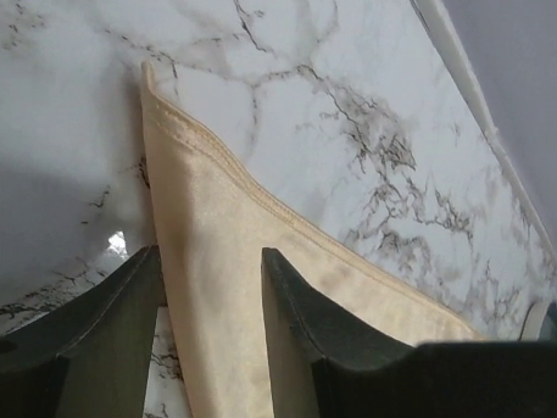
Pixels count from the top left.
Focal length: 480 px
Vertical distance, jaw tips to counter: 2.9 centimetres
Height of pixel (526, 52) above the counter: 3.4 centimetres
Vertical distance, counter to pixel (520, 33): 3.4 centimetres
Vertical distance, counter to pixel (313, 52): 0.0 centimetres
